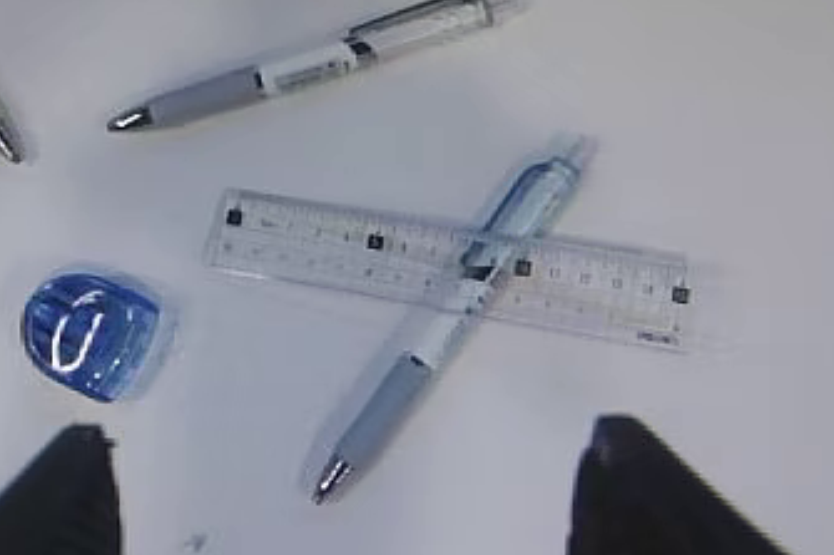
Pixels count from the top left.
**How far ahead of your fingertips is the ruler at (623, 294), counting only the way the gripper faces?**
roughly 24.5 cm

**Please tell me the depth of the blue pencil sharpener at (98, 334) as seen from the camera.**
roughly 39.2 cm

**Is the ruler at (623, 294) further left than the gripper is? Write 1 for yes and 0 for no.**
0

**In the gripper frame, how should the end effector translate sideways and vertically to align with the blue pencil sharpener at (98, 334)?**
7.2 cm to the left and 12.8 cm down

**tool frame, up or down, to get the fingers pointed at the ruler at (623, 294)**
down

